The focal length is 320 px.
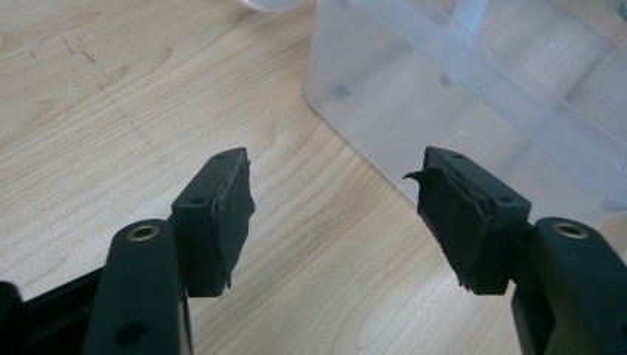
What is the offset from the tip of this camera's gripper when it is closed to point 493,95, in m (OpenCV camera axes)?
(0.063, -0.026, 0.013)

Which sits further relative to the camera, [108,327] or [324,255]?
[324,255]

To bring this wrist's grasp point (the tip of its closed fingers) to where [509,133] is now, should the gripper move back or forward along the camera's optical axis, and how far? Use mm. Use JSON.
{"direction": "forward", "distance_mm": 21}

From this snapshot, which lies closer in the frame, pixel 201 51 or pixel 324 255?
pixel 324 255

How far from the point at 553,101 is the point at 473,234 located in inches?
2.53

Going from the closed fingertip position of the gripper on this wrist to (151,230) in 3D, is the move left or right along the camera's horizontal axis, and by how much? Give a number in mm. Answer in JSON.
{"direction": "left", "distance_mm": 41}

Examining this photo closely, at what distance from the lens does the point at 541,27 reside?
1.032 ft

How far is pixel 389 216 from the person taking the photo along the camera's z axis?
197 millimetres

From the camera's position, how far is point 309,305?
16.6 cm

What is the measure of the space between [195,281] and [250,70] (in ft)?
0.61

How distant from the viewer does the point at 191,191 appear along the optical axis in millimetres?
81

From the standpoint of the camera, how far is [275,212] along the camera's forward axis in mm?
186

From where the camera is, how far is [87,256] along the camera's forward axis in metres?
0.16

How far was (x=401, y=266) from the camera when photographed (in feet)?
0.60

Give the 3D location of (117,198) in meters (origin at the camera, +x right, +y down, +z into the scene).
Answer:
(-0.108, 0.012, 0.176)

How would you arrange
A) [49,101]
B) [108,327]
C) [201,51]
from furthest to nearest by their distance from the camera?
[201,51] > [49,101] > [108,327]

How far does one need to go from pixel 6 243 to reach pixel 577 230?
227mm

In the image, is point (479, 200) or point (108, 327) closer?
point (108, 327)

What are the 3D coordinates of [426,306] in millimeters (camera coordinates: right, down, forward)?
(62, 71, 175)

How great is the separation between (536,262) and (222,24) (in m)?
0.26

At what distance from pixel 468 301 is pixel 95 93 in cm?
25.9

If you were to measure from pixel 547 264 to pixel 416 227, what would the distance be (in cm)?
13.6

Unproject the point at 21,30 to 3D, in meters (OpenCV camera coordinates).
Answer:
(-0.198, -0.100, 0.217)

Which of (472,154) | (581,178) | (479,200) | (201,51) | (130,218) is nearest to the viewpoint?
(479,200)

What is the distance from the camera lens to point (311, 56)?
19.5 cm

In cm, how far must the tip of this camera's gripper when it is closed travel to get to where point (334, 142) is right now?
10.9

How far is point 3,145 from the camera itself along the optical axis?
0.18 m
